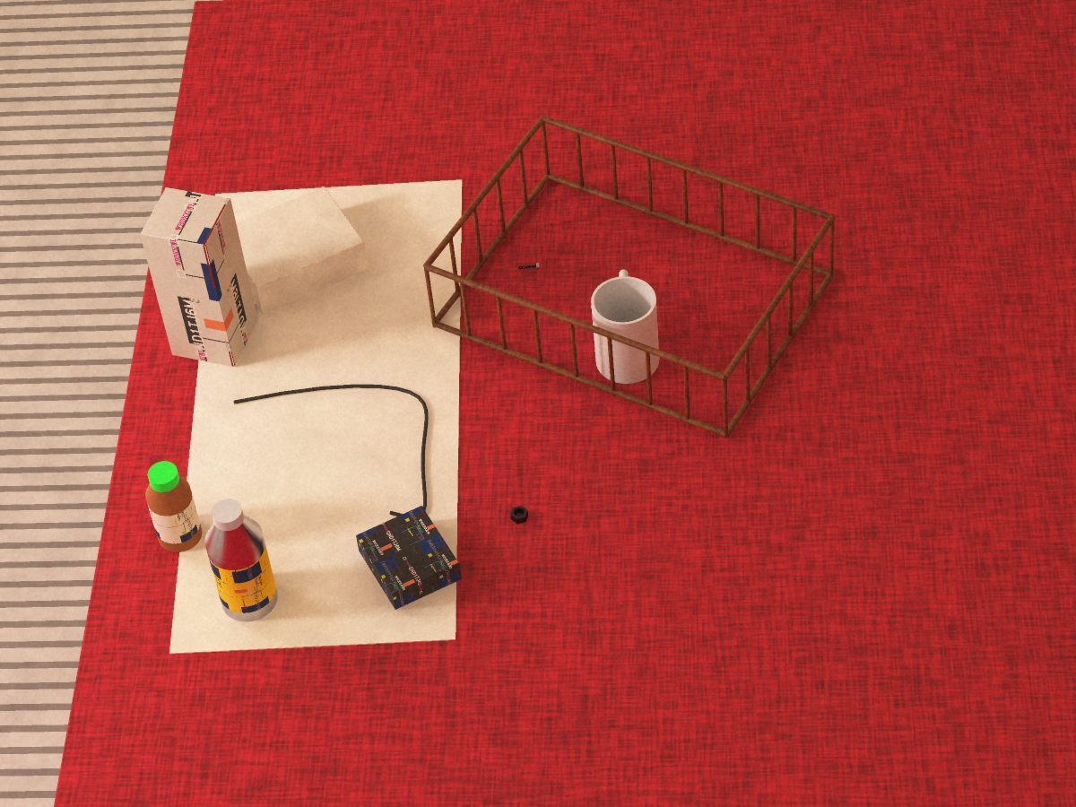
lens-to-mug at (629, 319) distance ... 2.84 m
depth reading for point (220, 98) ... 3.16 m
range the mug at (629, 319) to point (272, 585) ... 0.50 m
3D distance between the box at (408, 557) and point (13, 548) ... 1.35 m
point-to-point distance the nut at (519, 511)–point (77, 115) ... 1.98 m
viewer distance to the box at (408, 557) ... 2.65 m
